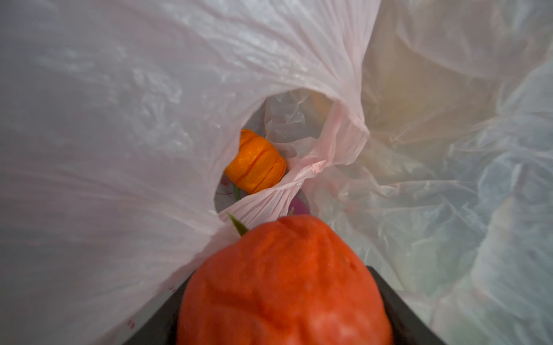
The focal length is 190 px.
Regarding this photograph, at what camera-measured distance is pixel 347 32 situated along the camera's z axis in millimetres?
69

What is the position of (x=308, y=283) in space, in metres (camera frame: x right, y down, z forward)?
(0.009, 0.034, 0.062)

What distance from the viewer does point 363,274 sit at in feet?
0.24

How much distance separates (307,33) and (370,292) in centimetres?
8.5

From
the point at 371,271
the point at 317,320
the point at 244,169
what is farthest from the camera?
the point at 244,169

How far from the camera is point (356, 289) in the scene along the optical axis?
65 mm

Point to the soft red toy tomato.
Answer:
[284,280]

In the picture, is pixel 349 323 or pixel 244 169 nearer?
pixel 349 323

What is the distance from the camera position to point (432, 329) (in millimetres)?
105

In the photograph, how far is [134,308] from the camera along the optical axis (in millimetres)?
74

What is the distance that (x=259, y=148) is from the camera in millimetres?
194

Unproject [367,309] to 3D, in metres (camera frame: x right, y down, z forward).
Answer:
(0.029, 0.043, 0.063)

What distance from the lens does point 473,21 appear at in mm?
98

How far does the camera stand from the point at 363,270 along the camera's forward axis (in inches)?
2.92

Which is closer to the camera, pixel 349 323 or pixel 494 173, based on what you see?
pixel 349 323

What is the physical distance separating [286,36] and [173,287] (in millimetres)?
99

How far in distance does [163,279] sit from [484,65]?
7.16 inches

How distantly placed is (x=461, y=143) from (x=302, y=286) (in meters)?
0.12
